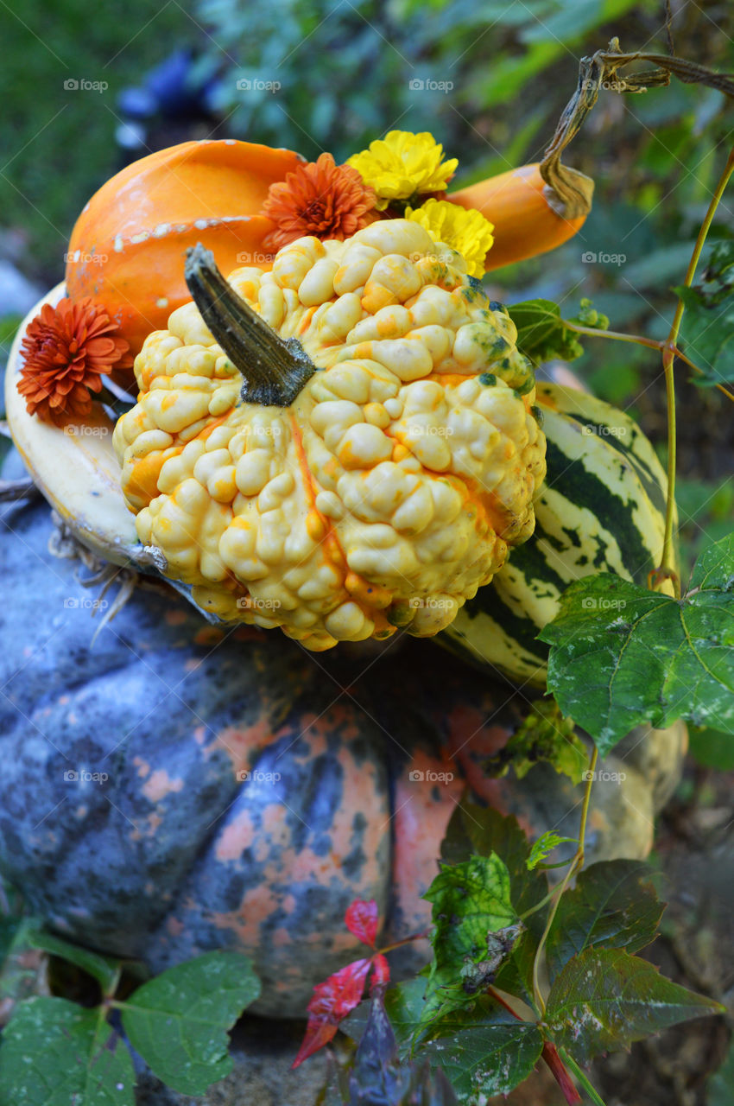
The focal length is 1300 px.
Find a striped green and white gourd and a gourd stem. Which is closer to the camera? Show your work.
Striped green and white gourd: at (569, 532), depth ≈ 39.1 cm
Gourd stem: at (247, 336), depth ≈ 32.4 cm
Depths: 32.4 < 39.1
Answer: gourd stem
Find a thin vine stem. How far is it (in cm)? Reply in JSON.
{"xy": [564, 883], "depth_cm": 35.6}
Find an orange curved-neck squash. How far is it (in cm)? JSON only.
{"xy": [168, 225], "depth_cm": 38.5}
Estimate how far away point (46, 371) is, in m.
0.387
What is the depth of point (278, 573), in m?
0.325
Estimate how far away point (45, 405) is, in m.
0.396
